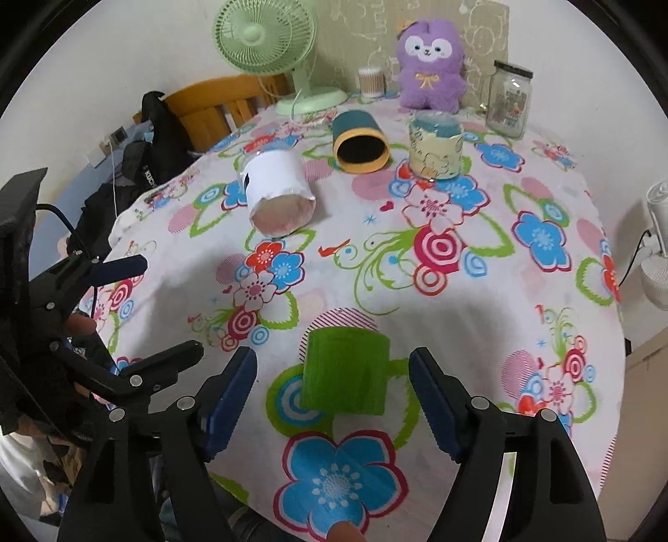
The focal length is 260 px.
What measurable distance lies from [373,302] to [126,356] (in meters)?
0.27

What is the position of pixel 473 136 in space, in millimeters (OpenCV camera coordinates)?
(236, -247, 328)

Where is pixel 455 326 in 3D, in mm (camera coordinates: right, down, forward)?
(93, 32, 176)

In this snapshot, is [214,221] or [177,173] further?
[177,173]

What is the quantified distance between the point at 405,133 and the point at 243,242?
0.30m

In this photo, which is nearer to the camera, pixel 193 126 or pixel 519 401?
pixel 519 401

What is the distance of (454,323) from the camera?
0.583ft

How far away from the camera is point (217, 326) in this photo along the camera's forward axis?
0.693ft

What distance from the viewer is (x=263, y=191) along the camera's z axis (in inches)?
7.91

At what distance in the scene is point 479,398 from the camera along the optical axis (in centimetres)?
7.2

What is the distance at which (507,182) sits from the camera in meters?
0.26

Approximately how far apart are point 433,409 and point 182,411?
89 millimetres

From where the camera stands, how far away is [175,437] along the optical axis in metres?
0.06

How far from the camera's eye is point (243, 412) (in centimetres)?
16.6

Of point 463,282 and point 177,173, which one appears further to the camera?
point 177,173

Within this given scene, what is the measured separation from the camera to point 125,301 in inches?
9.94

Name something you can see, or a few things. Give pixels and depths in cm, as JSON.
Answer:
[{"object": "round table", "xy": [522, 375], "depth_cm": 14.4}]
